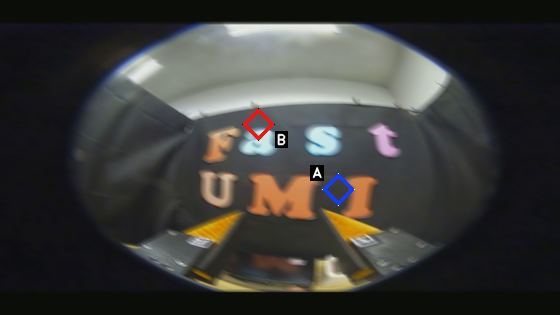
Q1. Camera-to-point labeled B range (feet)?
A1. 3

